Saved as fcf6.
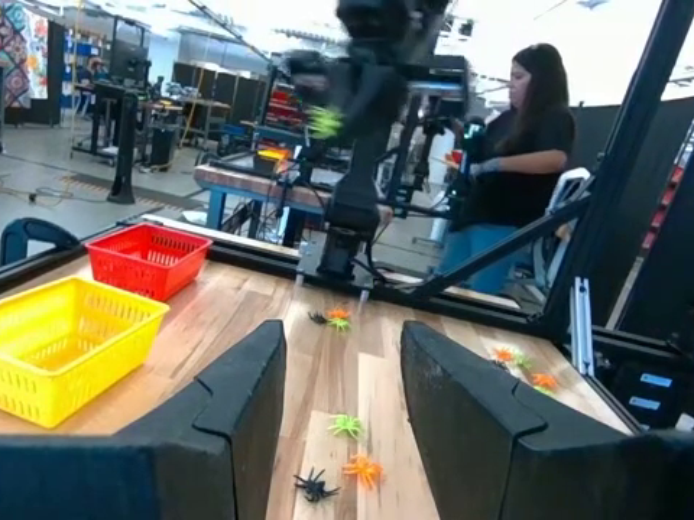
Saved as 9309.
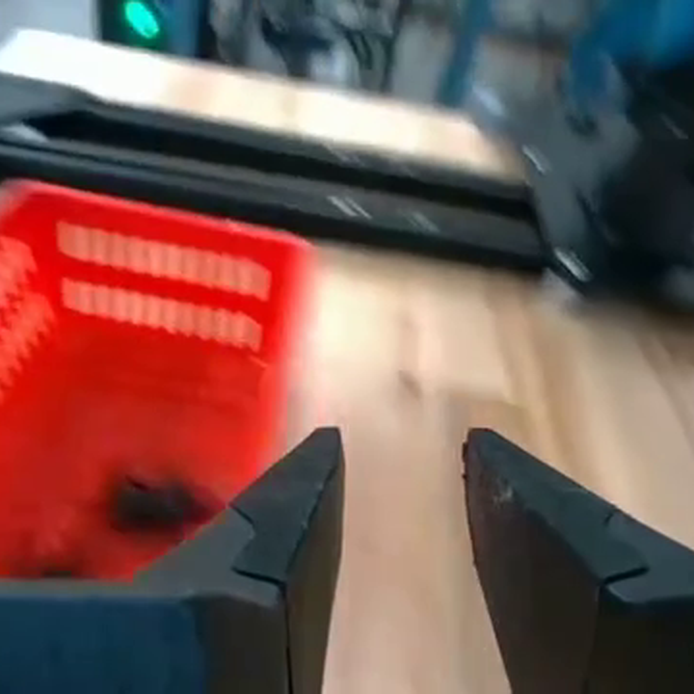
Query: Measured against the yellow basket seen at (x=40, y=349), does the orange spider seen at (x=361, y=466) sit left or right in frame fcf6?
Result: Right.
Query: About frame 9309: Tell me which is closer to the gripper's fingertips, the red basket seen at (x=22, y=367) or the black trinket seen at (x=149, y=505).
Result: The black trinket.
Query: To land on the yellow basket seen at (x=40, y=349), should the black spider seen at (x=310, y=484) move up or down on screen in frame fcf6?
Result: Up.
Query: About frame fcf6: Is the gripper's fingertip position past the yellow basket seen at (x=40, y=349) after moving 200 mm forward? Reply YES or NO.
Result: NO.
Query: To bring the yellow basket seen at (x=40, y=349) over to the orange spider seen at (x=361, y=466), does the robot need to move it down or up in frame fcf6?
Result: Down.
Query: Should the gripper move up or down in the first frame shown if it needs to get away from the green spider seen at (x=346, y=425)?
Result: Up.
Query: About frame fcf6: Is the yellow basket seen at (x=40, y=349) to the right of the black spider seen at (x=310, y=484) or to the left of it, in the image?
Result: Left.
